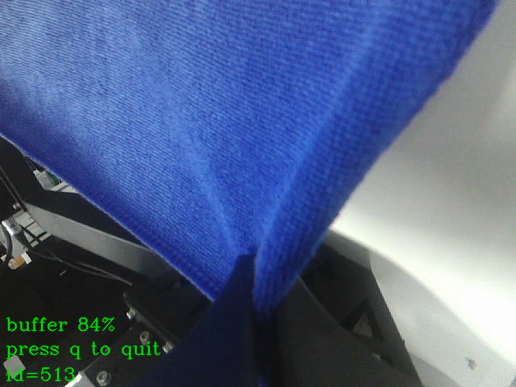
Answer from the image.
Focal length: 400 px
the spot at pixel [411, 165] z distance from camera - 0.103 meters.
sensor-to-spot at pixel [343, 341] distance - 0.074 meters.
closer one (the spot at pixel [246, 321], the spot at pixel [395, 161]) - The spot at pixel [246, 321].
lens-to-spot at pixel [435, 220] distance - 0.108 meters.
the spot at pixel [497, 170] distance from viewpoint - 0.088 meters.
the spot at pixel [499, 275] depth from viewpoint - 0.107 meters.
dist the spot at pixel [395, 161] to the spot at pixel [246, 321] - 0.056 meters.
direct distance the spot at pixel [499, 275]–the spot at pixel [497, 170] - 0.034 meters.
